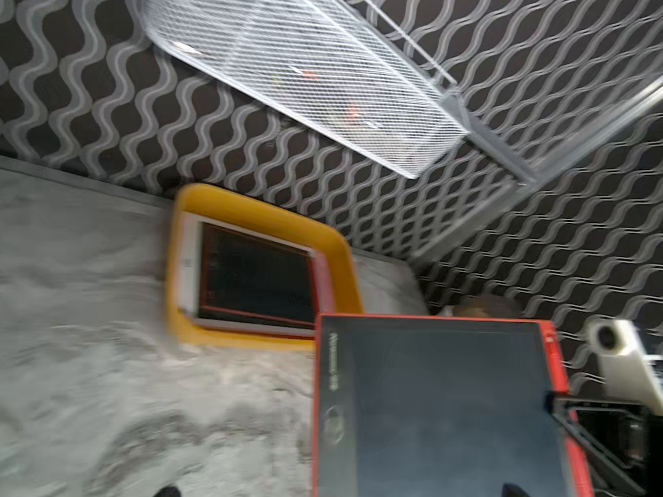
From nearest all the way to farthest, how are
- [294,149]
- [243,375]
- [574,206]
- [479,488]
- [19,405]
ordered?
[479,488] < [19,405] < [243,375] < [294,149] < [574,206]

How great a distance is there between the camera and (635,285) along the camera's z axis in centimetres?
63.4

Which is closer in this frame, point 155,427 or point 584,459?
point 584,459

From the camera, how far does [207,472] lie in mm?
415

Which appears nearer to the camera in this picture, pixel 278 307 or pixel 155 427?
pixel 155 427

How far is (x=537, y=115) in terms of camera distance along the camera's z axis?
0.652 meters

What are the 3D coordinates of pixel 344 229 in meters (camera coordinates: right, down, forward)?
(0.034, -0.046, 0.826)

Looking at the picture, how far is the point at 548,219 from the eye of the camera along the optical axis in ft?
2.527

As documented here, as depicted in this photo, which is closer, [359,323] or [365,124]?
[359,323]

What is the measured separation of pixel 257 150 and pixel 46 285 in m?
0.335

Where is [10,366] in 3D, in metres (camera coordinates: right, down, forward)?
(-0.320, 0.110, 0.349)

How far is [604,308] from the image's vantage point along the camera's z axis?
66.6cm

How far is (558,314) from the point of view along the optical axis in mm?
728

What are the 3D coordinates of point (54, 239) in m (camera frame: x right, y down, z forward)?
(-0.330, -0.010, 0.410)

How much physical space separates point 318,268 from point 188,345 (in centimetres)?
29.1

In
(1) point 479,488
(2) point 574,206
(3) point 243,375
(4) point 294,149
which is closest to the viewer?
(1) point 479,488

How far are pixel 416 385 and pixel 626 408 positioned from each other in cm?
18.6

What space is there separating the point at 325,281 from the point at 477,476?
44.5cm

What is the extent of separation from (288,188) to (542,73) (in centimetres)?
50.9

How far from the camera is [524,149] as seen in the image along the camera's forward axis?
2.396 ft

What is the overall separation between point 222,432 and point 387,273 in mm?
559

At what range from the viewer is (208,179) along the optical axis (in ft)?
2.001

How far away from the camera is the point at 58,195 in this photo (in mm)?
430
